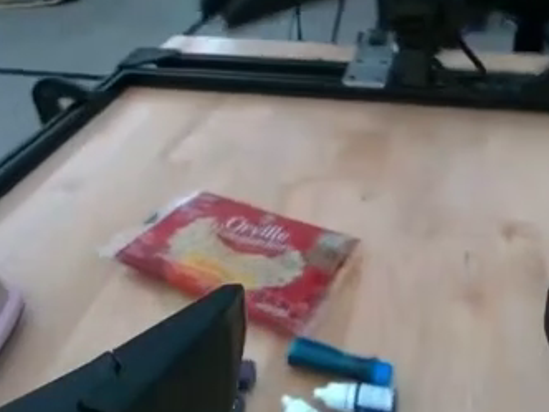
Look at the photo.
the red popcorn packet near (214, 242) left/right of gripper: left
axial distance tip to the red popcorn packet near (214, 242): 28.6 cm
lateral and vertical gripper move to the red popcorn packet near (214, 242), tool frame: 11.3 cm left / 11.1 cm down
